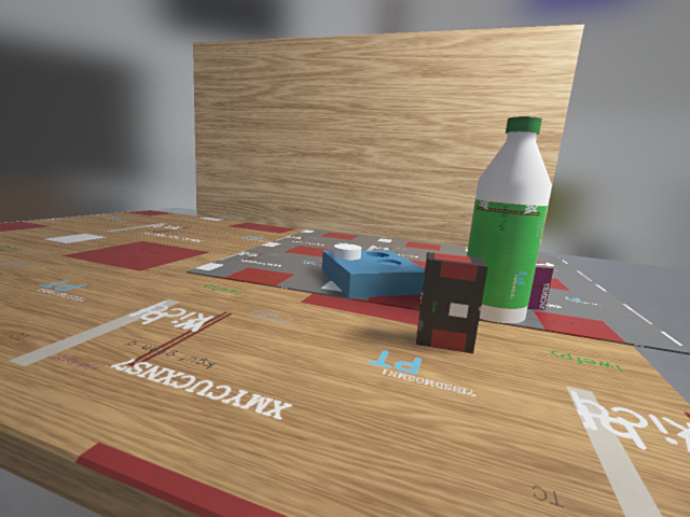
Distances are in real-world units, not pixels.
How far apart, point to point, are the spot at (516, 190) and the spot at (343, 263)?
approx. 20 centimetres
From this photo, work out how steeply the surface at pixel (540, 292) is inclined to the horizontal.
approx. 90 degrees
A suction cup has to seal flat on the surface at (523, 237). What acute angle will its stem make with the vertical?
approx. 90 degrees
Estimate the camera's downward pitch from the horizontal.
approx. 13 degrees
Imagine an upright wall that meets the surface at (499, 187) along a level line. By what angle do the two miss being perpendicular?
approx. 90 degrees
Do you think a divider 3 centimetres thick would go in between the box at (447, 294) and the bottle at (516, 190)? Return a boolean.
true
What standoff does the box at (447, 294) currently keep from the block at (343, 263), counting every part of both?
approx. 9 centimetres
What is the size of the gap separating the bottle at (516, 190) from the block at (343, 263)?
approx. 4 centimetres
